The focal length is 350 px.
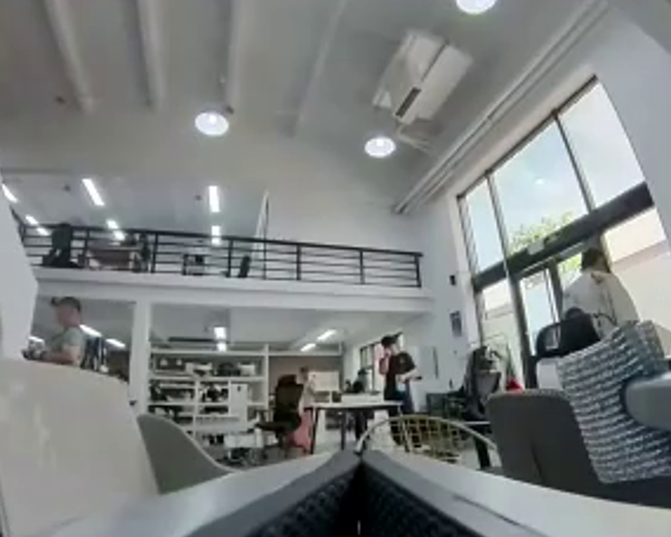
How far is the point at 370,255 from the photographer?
5967 mm

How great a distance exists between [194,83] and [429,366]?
19.206ft

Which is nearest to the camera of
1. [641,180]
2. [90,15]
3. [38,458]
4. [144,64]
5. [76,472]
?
[38,458]

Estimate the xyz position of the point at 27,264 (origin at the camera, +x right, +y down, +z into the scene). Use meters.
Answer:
(-3.070, -0.056, 2.947)

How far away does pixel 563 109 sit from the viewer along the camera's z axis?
149.89 inches

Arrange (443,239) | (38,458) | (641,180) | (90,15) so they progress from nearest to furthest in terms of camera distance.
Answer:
(38,458)
(641,180)
(90,15)
(443,239)

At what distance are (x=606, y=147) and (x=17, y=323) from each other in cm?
637.9

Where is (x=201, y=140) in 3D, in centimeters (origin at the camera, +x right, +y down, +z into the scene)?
(-208.4, -199.6, 522.2)

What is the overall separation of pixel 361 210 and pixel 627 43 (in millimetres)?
4456

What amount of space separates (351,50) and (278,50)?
97.9cm

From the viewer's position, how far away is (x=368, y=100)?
504.6cm

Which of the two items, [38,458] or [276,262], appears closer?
[38,458]

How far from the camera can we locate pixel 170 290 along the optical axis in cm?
483.7

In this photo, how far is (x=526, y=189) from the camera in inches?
176.40

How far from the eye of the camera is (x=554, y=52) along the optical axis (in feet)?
10.875

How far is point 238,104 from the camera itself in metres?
5.192

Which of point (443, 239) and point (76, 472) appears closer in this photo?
point (76, 472)

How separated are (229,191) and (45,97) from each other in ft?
11.035

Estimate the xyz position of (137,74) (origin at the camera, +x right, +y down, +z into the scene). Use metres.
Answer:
(-2.860, -2.812, 4.467)

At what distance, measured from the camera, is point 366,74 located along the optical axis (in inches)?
183.02

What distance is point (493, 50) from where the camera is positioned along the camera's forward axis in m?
4.045

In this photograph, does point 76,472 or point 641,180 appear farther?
point 641,180

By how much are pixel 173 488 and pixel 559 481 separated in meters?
0.883
